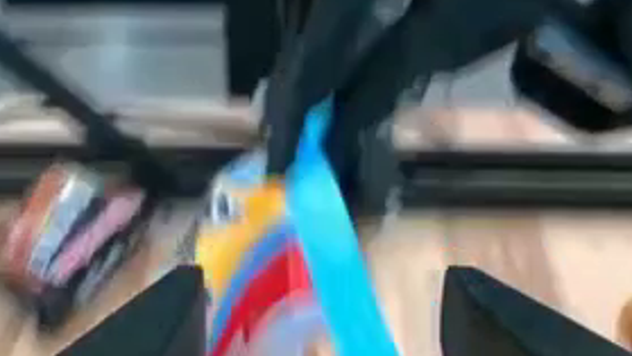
The width across the packet at (55, 250) works out to 11.5 centimetres.
